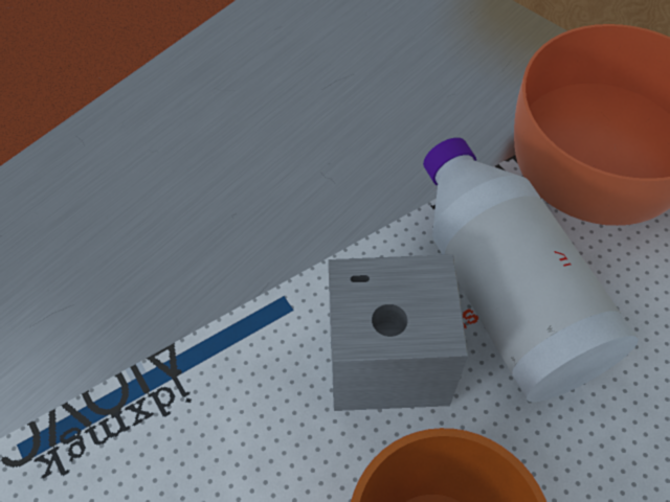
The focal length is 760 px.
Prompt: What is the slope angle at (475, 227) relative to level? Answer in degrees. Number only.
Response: 38

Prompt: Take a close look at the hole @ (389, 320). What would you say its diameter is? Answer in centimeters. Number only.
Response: 1.8

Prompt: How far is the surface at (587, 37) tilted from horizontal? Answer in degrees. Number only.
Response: 89

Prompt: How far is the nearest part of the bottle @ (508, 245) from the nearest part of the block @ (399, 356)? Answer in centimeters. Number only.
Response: 1.1

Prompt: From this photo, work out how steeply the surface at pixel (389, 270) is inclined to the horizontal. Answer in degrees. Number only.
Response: 0

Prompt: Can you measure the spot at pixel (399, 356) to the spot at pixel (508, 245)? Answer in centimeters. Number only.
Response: 9.0

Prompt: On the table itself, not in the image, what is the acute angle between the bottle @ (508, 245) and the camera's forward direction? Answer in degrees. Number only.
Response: 22

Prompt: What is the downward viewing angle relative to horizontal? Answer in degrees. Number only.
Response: 59

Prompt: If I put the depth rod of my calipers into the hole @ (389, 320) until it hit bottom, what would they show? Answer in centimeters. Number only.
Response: 2.1

